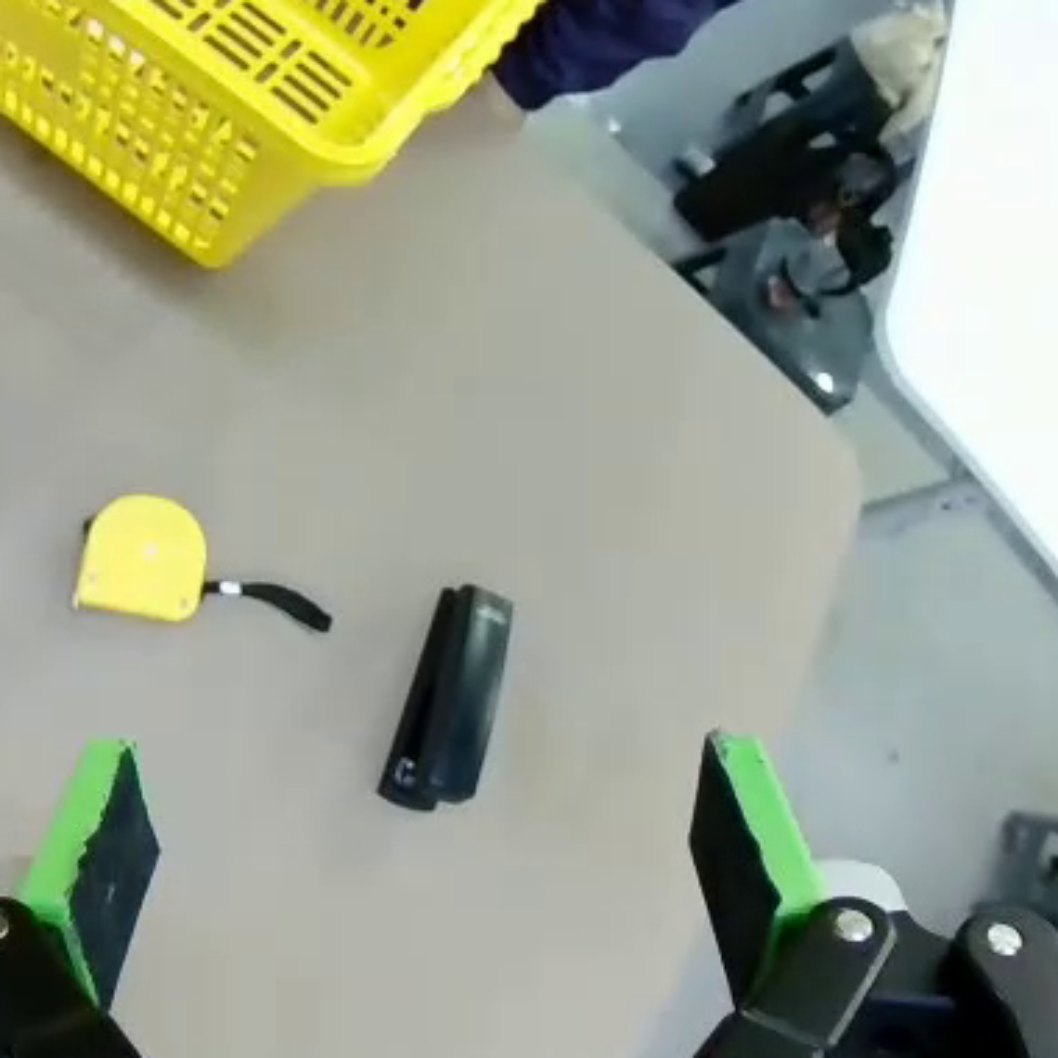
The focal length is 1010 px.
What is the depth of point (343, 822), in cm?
49.6
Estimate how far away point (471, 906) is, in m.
0.510
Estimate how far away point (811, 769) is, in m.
1.823
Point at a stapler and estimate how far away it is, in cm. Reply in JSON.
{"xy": [449, 714], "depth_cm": 49.1}
